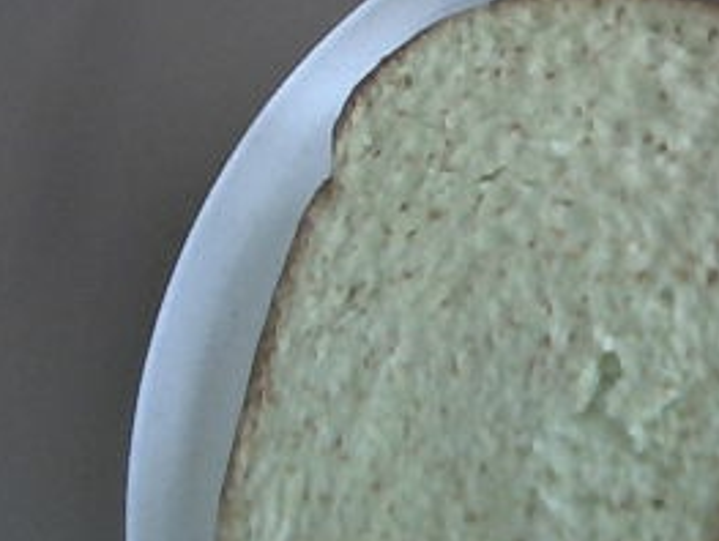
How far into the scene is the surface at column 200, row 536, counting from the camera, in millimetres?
Roughly 274 millimetres from the viewpoint.
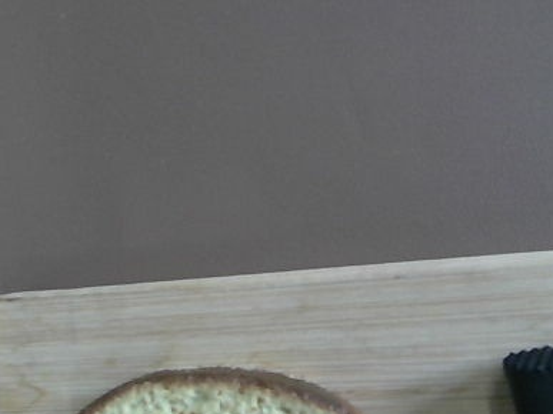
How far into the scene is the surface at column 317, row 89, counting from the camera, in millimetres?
Roughly 233 millimetres from the viewpoint.
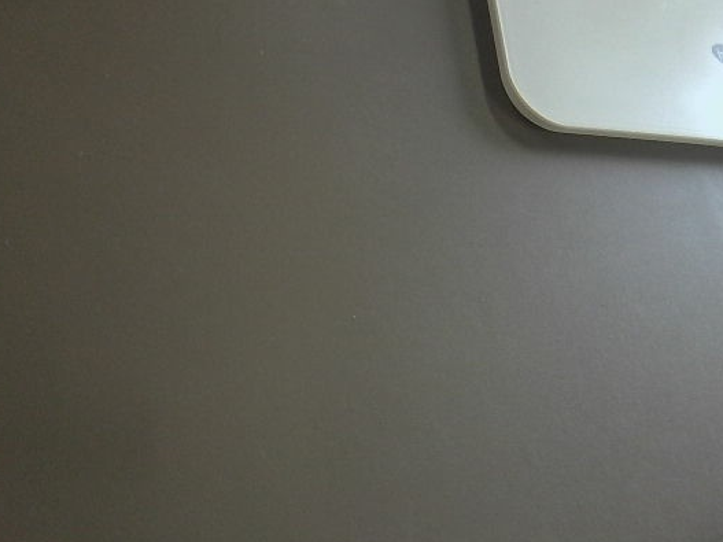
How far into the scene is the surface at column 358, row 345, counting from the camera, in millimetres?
Roughly 296 millimetres from the viewpoint.
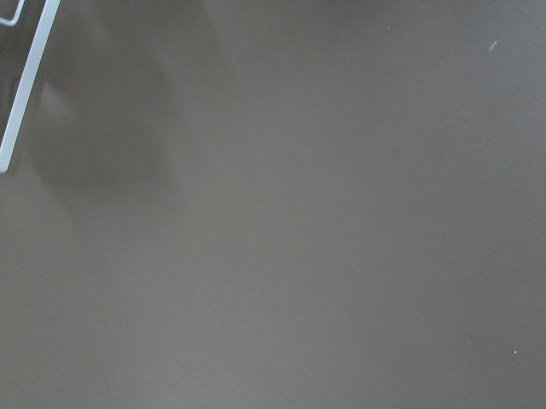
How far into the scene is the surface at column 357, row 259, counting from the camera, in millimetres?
Roughly 337 millimetres from the viewpoint.
